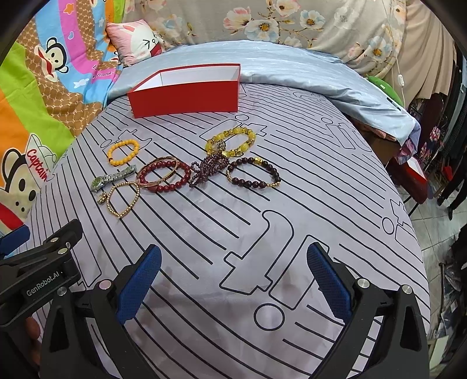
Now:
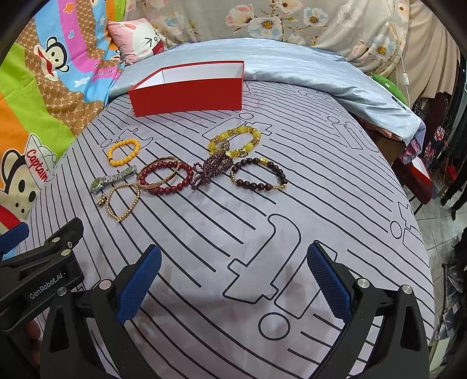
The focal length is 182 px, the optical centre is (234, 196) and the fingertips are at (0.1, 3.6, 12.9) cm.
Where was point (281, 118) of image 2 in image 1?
[276, 119]
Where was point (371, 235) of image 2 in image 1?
[363, 231]
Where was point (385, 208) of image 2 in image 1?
[377, 205]
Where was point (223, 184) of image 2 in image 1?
[220, 182]
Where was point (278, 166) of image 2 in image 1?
[272, 165]
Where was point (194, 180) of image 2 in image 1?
[192, 178]
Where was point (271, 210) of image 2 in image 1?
[265, 206]
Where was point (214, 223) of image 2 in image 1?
[211, 219]
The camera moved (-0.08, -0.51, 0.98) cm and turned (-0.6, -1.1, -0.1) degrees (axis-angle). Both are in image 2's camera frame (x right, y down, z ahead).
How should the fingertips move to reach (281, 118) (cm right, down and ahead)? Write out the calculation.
Same point in image 1: (276, 119)
Lens distortion: small
Corrected for the turn = (276, 119) rotated by (0.6, 1.1, 0.1) degrees = (280, 116)
Shift in y = 116 - 118 = -2 px, too small to triangulate
Depth ≈ 29.4 cm
Right of the camera ≈ 8.3 cm
Down from the camera ≈ -13.9 cm
Offset = (right, down, depth) - fingertips = (8.3, -13.9, 29.4) - (0.1, 3.6, 12.9) = (8.2, -17.5, 16.5) cm
Between the fingers? no
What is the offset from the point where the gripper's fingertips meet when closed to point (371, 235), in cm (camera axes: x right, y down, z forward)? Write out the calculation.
Same point in image 1: (363, 231)
Lens distortion: too large to triangulate
Depth ≈ 15.9 cm
Right of the camera ≈ 15.6 cm
Down from the camera ≈ 4.5 cm
Offset = (right, down, depth) - fingertips = (15.6, 4.5, 15.9) - (0.1, 3.6, 12.9) = (15.5, 0.9, 3.0) cm
Between the fingers? no
